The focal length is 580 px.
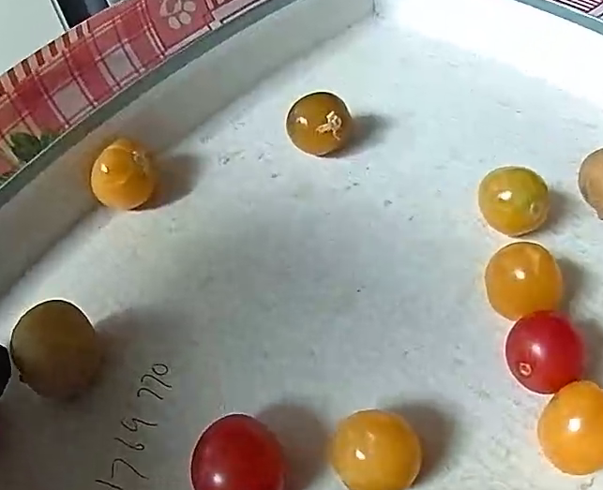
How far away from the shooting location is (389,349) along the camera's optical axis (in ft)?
0.498

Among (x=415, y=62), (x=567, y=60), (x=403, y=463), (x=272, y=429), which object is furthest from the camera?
(x=415, y=62)

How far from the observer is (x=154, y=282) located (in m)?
0.183

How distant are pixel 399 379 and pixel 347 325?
22 millimetres

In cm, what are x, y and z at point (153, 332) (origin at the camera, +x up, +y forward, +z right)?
(-2.5, 16.9, -4.5)

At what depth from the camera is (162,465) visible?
14.0 centimetres

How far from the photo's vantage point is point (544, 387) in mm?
127

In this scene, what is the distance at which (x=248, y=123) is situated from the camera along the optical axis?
0.230 m

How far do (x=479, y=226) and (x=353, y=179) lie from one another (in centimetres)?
4.6

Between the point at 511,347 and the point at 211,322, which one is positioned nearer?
the point at 511,347

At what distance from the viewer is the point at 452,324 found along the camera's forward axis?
0.154 meters

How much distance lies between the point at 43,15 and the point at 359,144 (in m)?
1.130

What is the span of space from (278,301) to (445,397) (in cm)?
5.6

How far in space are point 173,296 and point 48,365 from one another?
1.82 inches

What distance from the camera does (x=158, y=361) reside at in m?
0.162

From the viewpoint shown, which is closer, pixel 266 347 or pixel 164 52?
pixel 266 347

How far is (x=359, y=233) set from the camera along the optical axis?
0.592ft

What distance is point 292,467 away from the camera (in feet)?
0.440

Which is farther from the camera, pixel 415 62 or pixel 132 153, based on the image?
pixel 415 62

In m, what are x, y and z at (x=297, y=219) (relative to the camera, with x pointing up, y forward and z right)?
(0.008, 0.189, -0.001)

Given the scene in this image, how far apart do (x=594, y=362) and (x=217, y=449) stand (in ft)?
0.333

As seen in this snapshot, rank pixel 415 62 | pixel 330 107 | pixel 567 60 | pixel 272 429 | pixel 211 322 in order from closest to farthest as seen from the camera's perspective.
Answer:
pixel 272 429 → pixel 211 322 → pixel 330 107 → pixel 567 60 → pixel 415 62

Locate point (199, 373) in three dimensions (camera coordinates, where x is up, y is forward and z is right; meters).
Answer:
(-0.035, 0.157, -0.029)
